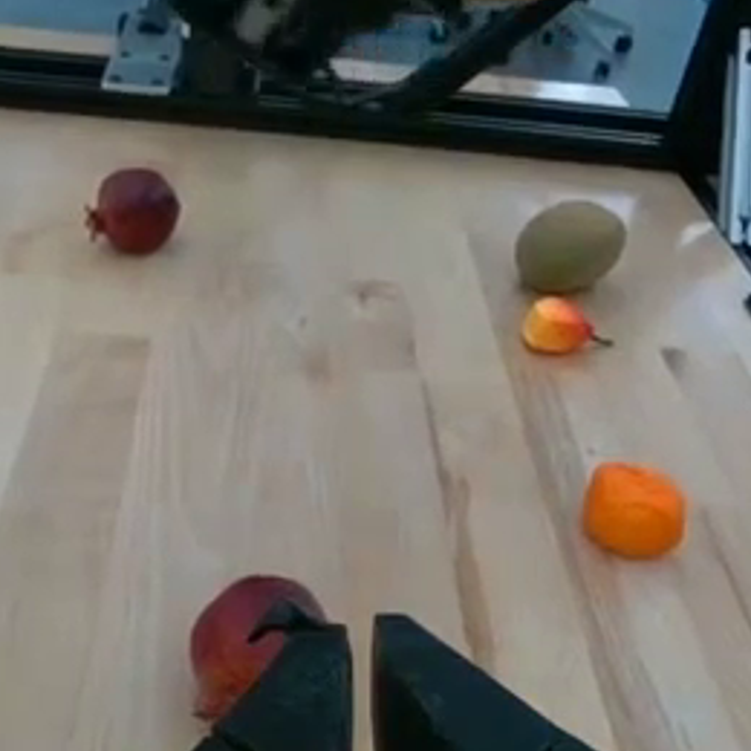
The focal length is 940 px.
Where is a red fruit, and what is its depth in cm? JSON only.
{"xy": [134, 212], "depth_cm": 52.9}
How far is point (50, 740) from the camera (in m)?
0.310
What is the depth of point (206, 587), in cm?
36.5
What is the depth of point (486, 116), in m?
0.718
